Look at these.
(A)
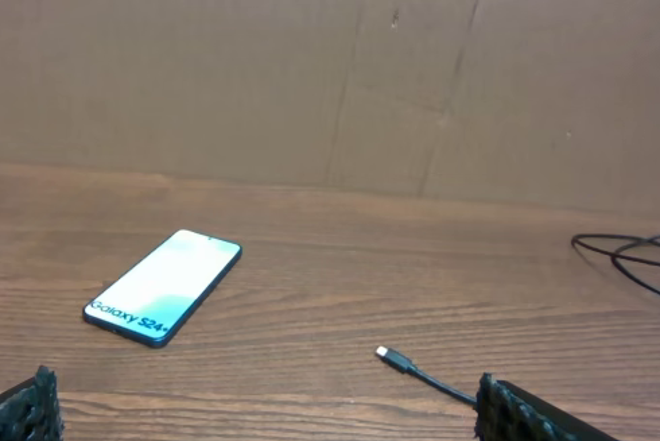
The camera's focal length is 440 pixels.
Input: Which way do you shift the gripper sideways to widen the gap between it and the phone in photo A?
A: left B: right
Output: B
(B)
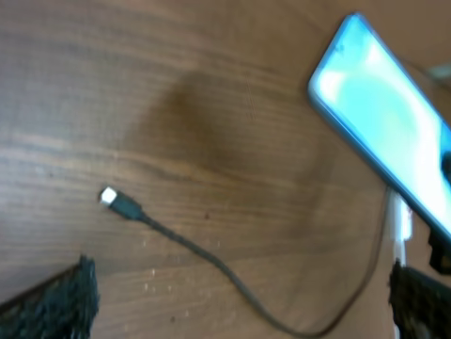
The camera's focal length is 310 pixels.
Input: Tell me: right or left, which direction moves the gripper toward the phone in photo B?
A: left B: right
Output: B
